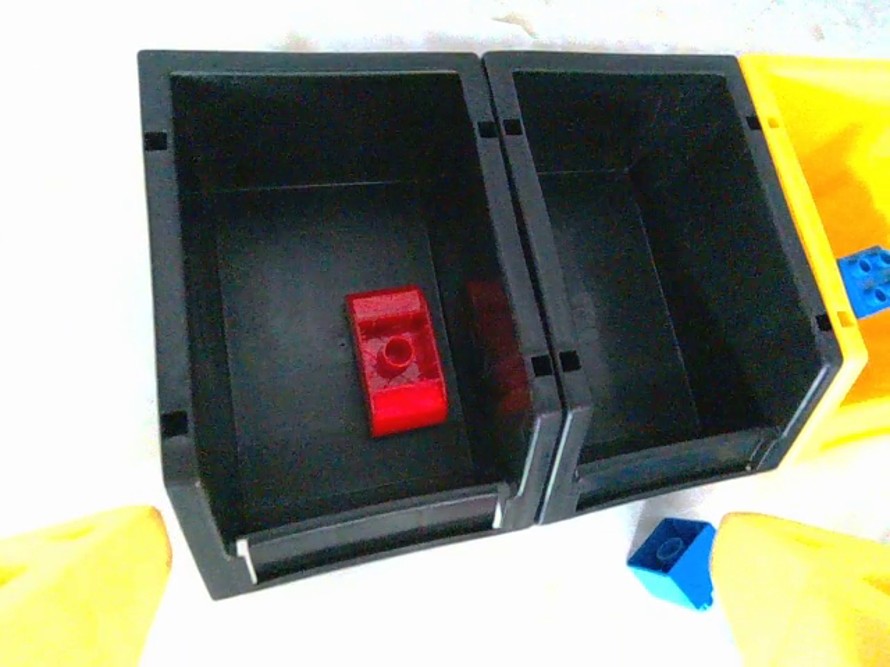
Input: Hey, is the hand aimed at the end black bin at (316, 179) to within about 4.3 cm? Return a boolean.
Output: false
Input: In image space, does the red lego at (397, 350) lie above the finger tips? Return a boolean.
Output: true
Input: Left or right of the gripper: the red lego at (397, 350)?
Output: left
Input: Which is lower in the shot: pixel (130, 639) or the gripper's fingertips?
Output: pixel (130, 639)
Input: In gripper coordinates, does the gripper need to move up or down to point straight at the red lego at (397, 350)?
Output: down
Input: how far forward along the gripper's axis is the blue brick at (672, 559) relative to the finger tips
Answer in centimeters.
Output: 10 cm
